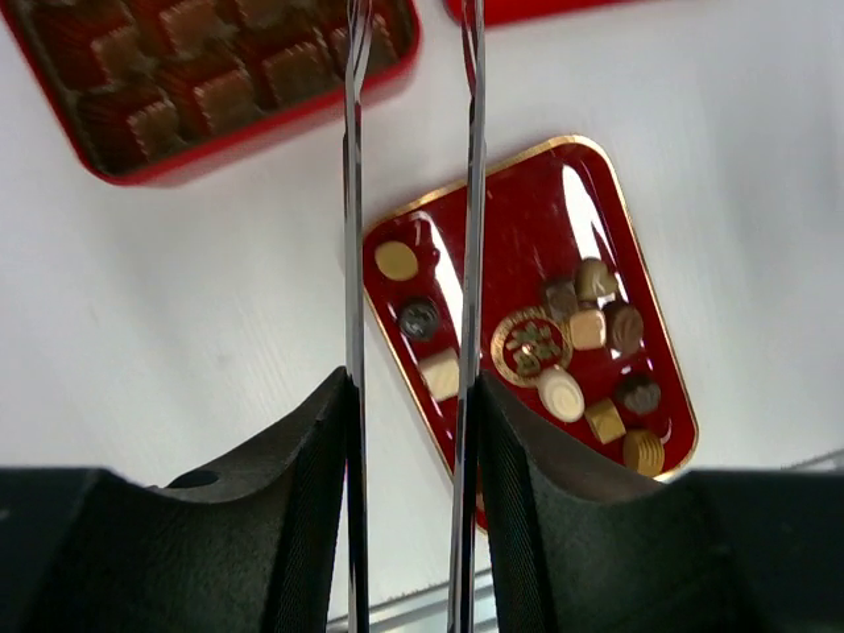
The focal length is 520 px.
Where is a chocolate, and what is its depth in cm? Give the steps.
Position in the image: (625, 326)
Edge pixels: (621, 301), (628, 354)
Size in pixels = √((628 − 621)² + (354 − 301)²) = 53 px
Real size ≈ 3.4 cm
Distance from the camera = focal length × real size ÷ size in pixels = 520 × 3.4 ÷ 53 = 33.4 cm
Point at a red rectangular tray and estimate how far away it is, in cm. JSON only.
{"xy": [110, 69], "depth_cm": 28.5}
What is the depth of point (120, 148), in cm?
27.7
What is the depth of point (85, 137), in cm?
25.3
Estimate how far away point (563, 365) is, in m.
0.351
